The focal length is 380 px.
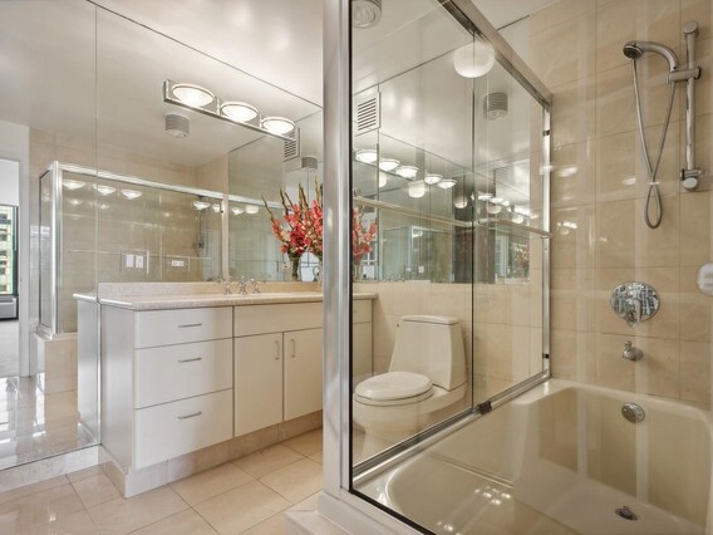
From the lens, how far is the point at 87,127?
232 cm

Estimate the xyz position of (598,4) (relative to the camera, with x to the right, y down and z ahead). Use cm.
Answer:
(88, -96, 134)

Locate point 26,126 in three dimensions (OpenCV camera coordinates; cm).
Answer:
(-193, -83, 231)

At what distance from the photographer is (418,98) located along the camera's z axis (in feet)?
5.55

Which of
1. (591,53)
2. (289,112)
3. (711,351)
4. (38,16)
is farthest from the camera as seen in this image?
(289,112)

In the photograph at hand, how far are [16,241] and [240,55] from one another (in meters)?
1.72

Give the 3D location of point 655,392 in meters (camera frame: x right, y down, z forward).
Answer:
(0.96, 0.40, 1.17)

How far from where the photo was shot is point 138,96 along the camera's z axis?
2.40m

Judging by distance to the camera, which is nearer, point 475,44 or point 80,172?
point 475,44

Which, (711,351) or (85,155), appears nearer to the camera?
(711,351)

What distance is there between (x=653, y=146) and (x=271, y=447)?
2.34 metres

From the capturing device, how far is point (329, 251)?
3.89 feet

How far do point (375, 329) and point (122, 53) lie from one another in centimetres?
227

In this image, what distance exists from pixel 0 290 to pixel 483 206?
2.68m

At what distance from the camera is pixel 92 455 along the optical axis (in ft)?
6.81

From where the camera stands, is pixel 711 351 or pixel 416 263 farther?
pixel 416 263

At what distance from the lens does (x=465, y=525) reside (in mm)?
1079

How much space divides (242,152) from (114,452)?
6.57ft

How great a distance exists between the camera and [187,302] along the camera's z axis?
74.9 inches

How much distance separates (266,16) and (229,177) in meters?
1.08

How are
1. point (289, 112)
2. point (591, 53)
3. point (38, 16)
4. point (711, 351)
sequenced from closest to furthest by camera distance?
1. point (711, 351)
2. point (591, 53)
3. point (38, 16)
4. point (289, 112)

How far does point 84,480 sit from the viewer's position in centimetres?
193

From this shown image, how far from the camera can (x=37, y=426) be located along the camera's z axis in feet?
7.16
